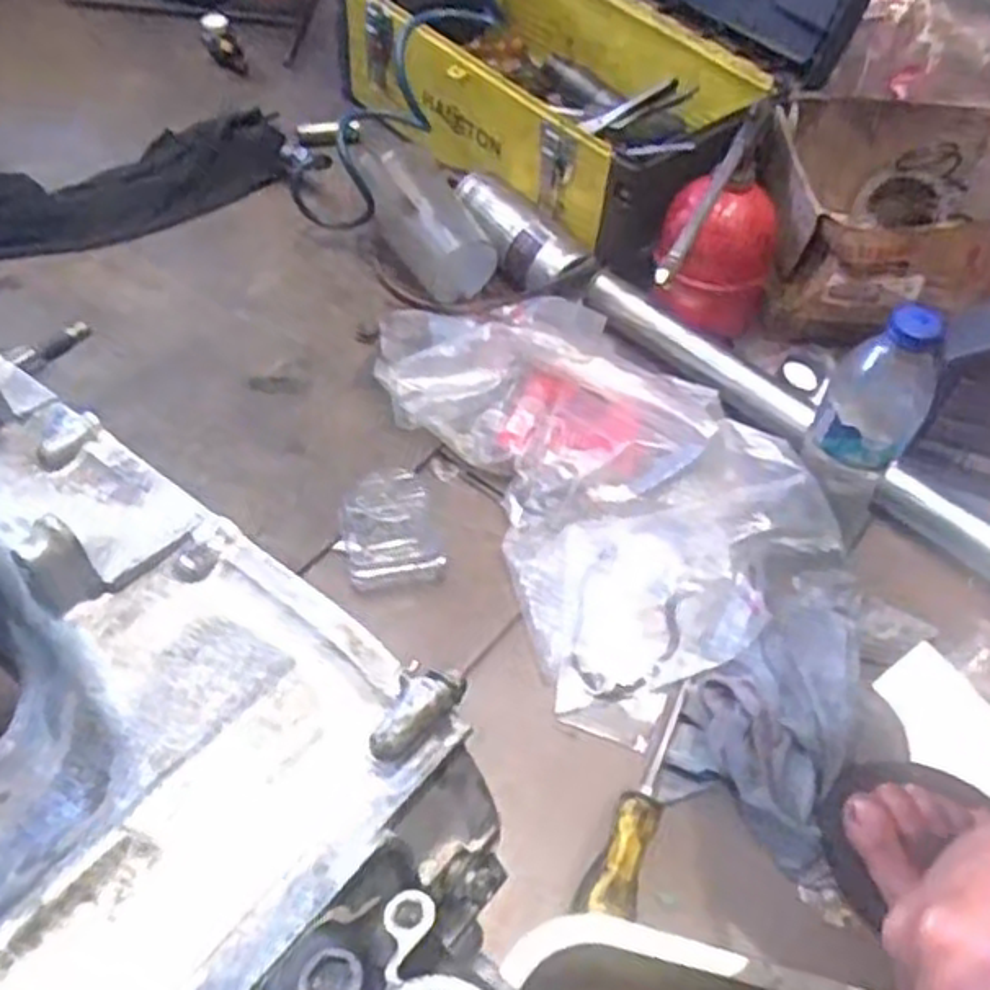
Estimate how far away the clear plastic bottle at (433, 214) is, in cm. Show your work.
Edge pixels: (365, 132), (478, 295)
Physical size across the view ≈ 18.0 cm
Size in the image = √((478 − 365)² + (295 − 132)²) = 198 px
Focal length ≈ 980 px
Distance from the camera = focal length × physical size / size in the image = 980 × 18.0 / 198 = 89.1 cm
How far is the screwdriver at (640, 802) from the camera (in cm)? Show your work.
Edge pixels: (679, 687), (619, 918)
Physical size across the view ≈ 14.9 cm
Size in the image = √((679 − 619)² + (918 − 687)²) = 239 px
Distance from the camera = focal length × physical size / size in the image = 980 × 14.9 / 239 = 61.1 cm
